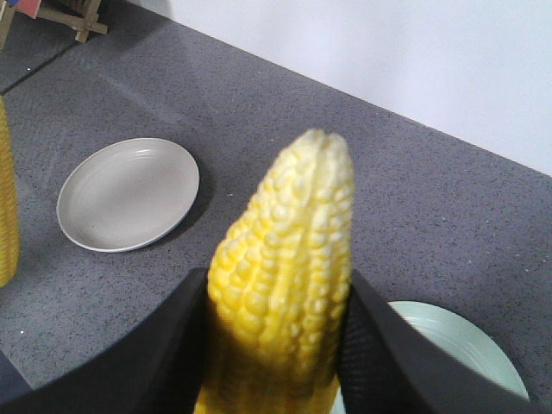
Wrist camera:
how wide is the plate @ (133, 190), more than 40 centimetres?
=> no
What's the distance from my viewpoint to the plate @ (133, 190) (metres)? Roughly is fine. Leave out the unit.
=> 0.64
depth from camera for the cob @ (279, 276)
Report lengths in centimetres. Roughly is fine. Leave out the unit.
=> 10
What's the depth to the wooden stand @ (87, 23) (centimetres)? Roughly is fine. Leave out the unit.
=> 92
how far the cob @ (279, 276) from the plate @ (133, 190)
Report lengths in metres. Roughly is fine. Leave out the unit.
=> 0.59
